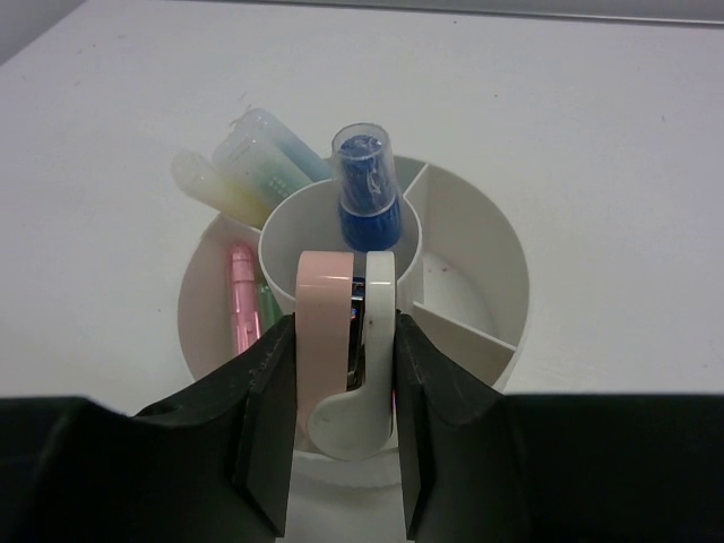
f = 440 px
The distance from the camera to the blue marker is 16 centimetres.
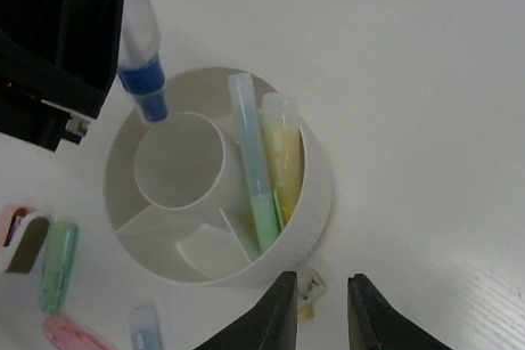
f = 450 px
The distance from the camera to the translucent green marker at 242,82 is 26 centimetres.
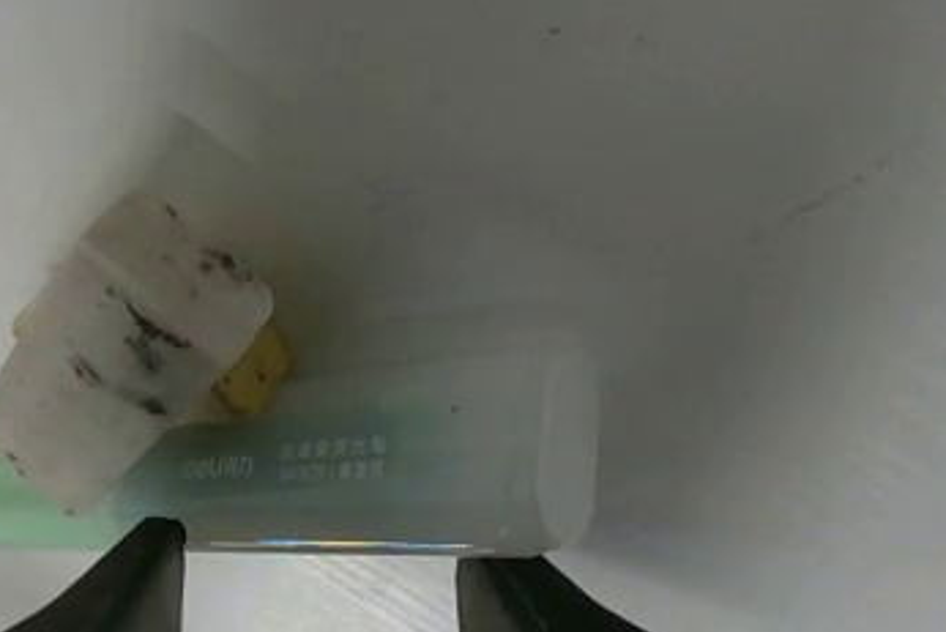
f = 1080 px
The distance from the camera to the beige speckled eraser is 12 centimetres.
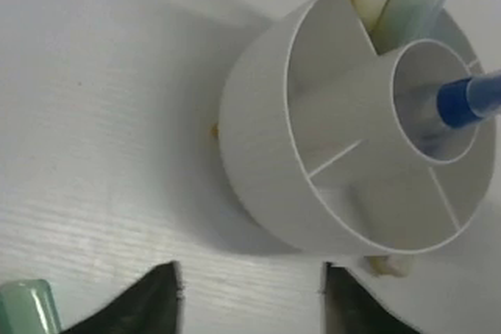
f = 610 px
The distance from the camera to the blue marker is 30 centimetres.
